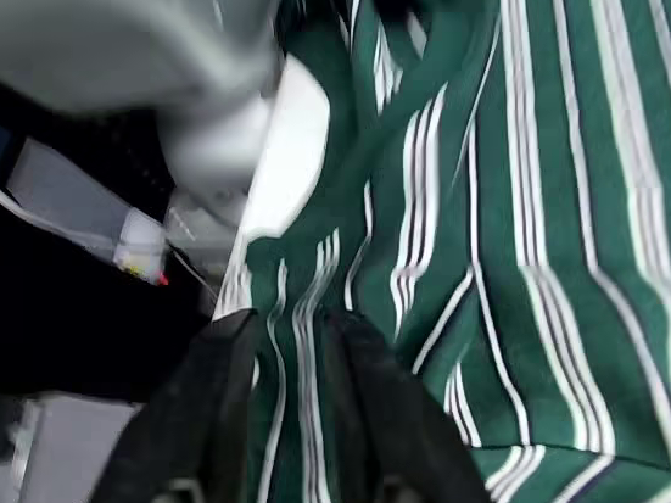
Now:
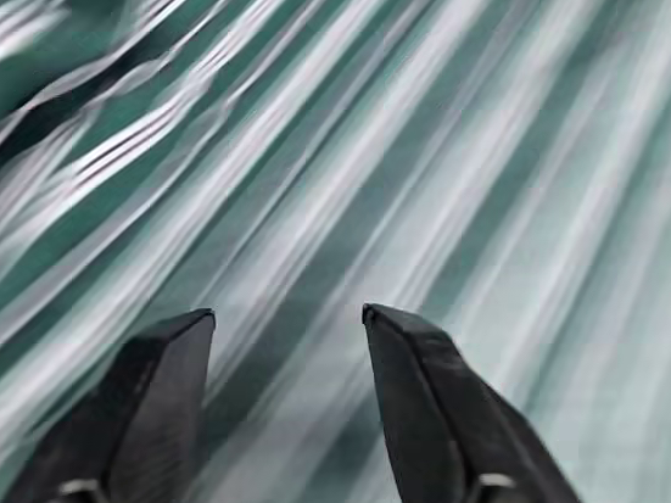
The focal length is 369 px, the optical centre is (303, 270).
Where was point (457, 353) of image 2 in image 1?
on the gripper
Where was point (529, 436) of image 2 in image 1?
on the gripper
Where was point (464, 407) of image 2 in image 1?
on the gripper
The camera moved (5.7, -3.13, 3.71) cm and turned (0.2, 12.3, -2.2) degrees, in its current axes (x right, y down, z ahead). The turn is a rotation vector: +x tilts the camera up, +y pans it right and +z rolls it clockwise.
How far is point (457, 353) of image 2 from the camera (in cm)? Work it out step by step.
Match in image 1: it moves with the camera, so can't triangulate
Depth ≈ 6.9 cm
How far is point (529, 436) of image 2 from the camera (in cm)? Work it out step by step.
Match in image 1: it moves with the camera, so can't triangulate
Depth ≈ 5.8 cm
